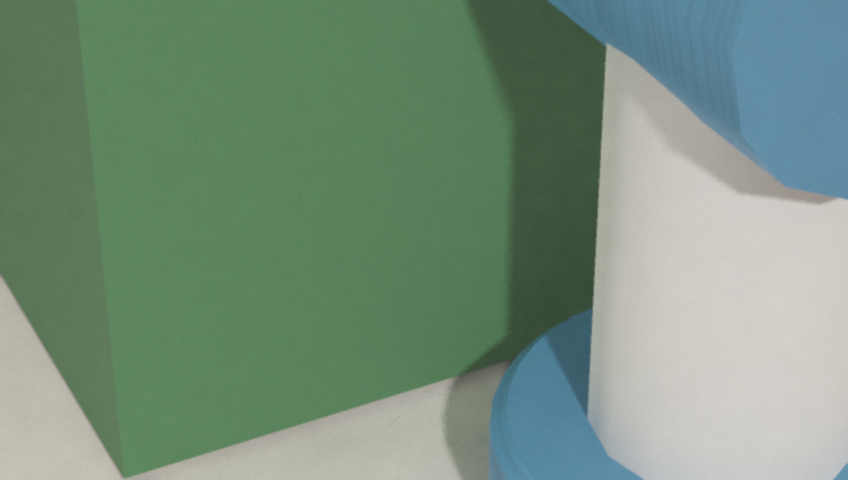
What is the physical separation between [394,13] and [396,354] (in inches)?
4.04

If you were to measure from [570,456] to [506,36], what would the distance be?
0.11m

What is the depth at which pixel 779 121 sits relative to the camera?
42.3 cm

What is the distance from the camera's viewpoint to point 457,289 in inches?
22.99

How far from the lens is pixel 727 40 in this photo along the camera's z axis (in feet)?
1.34

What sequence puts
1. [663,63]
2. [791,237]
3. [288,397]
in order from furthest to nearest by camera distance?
[288,397]
[791,237]
[663,63]

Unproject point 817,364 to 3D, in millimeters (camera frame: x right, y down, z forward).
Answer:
(88, 28, 490)

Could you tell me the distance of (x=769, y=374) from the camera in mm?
487

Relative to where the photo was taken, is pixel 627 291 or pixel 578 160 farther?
pixel 578 160

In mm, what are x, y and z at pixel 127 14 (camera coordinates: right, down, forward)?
(-67, -51, 495)

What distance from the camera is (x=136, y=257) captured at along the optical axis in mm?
530

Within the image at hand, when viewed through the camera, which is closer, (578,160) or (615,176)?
(615,176)

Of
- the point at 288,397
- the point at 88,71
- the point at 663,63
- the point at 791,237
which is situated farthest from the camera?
the point at 288,397

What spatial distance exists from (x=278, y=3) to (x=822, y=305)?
0.472 feet

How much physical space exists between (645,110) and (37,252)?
19.8 cm

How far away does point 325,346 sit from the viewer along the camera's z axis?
22.54 inches

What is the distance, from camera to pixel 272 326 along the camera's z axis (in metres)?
0.56

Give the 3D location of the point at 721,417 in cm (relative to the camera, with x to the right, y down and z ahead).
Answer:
(6.7, 4.0, 49.4)

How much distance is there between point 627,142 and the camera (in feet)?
1.55

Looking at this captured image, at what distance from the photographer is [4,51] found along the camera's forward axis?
564 mm

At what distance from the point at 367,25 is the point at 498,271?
0.09m
